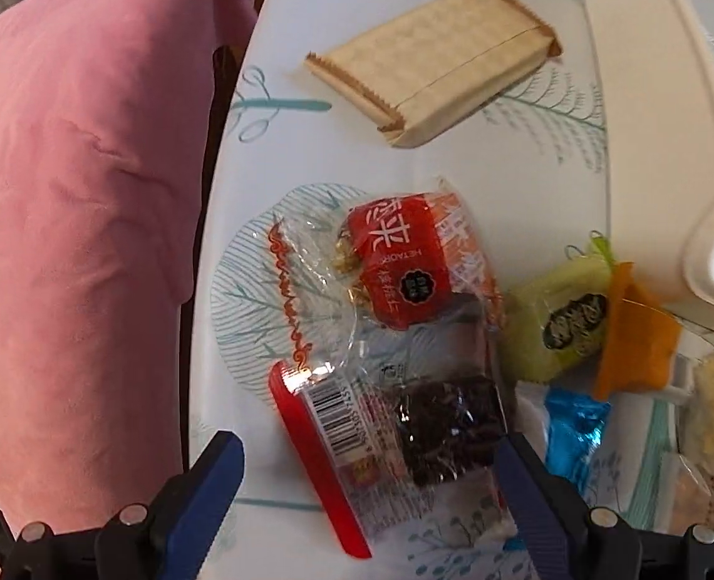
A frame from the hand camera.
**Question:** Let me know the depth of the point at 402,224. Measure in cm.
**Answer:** 12.1 cm

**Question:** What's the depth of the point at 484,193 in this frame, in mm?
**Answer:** 156 mm

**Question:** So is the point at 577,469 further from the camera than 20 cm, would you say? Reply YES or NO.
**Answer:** NO

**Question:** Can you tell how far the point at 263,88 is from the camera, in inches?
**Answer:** 6.0 in

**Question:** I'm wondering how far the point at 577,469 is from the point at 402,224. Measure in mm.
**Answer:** 118 mm

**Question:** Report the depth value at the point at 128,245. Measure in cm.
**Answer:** 32.8 cm

